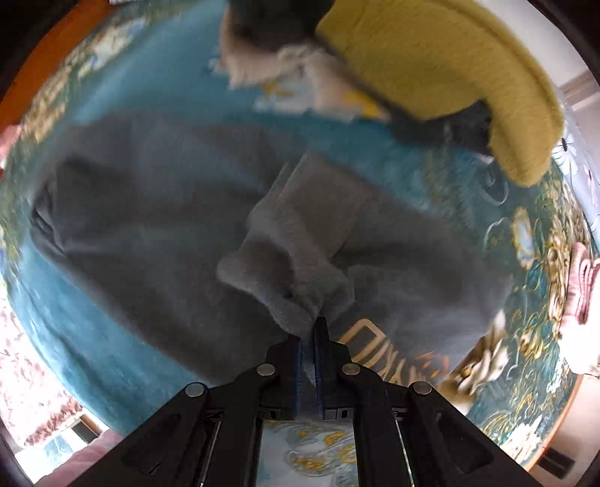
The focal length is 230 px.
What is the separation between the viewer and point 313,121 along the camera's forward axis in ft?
0.655

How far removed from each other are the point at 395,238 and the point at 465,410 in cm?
25.1

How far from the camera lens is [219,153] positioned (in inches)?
7.57

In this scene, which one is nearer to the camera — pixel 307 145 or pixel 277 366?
pixel 277 366

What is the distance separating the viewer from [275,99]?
0.202 meters

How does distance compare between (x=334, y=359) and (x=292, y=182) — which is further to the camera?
(x=292, y=182)

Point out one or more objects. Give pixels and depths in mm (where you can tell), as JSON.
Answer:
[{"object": "grey trousers", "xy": [293, 270], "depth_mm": 133}, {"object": "mustard knit", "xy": [443, 64]}]

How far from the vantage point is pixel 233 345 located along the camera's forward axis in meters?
0.175

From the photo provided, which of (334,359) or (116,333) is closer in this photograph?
(334,359)

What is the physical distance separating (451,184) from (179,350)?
33.2 centimetres

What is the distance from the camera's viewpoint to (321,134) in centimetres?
19.9

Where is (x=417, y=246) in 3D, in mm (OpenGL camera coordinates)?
(98, 10, -173)

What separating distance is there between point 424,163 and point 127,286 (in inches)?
13.30

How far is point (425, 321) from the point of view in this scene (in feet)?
0.529

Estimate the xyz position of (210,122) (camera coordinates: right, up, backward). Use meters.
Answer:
(-0.094, 0.143, -0.200)

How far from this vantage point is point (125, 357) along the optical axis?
18.0 centimetres

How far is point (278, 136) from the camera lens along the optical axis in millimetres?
202

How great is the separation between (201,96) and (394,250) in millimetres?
273
